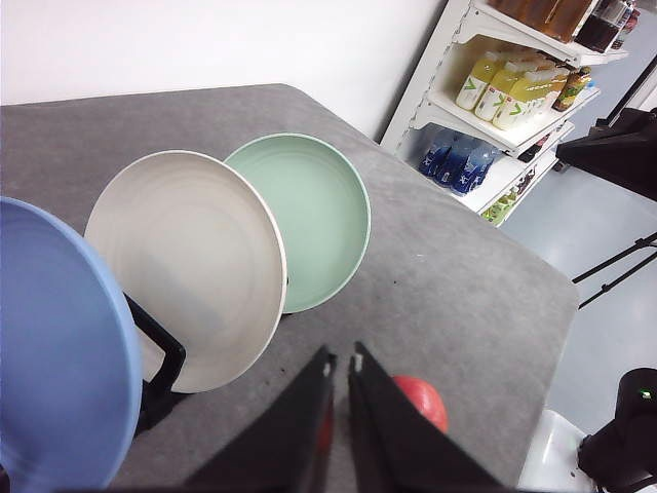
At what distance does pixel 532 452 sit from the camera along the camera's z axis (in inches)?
21.16

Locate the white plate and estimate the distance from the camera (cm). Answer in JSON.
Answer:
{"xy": [186, 265], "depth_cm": 42.8}

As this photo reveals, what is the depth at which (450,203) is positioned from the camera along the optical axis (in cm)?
96.6

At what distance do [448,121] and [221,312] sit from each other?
140.6cm

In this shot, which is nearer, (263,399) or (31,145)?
(263,399)

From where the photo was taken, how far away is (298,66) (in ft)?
3.705

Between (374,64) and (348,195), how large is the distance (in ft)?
3.370

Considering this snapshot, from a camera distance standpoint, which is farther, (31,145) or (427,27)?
(427,27)

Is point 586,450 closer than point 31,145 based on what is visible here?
Yes

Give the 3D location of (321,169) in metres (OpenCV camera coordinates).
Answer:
(-0.023, -0.087, 0.537)

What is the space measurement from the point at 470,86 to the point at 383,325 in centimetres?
127.3

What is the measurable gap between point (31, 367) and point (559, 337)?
70.3 cm

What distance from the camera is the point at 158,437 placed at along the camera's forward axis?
397 millimetres

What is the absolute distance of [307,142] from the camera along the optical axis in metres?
0.532

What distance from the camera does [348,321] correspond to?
0.586 meters

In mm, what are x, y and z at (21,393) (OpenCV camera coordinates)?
(-219, 102, 320)

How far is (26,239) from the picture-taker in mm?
293

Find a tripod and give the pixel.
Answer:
[619,278]

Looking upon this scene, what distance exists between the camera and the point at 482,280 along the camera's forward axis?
0.782 metres
